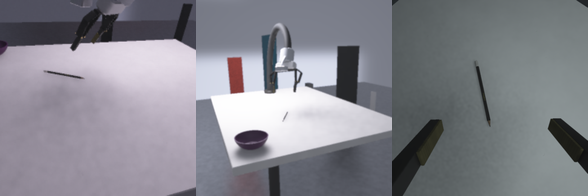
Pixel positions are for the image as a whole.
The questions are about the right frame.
> So which is further, point [527, 131] or point [475, 2]?
point [475, 2]
> Depth to the pencil at [482, 92], please. Report lengths in mm.
212mm
> How far apart are point [527, 131] and the pencil at [482, 92] in real space, point to point, in mm?
117mm
> Has point [583, 130] got more than 95mm of space between it and the camera?
yes
> the depth at point [423, 95], in mm?
229mm
> How far into the scene is point [504, 90], counting from the camera, in mm?
216mm
> Along the viewing direction, how far away is point [418, 85], in mm?
234mm
> Camera distance of point [433, 85], in mm?
231mm
